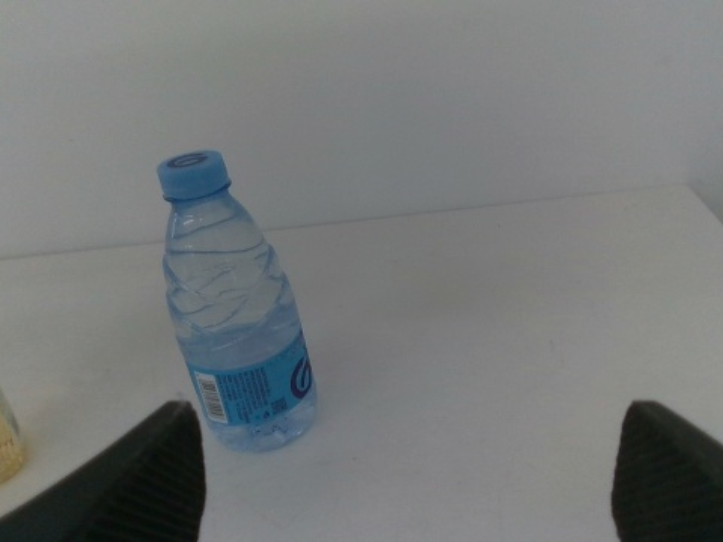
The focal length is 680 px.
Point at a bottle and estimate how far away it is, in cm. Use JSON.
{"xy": [231, 303], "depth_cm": 34.0}
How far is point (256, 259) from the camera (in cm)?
34.4
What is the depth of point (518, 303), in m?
0.490
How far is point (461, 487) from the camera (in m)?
0.346
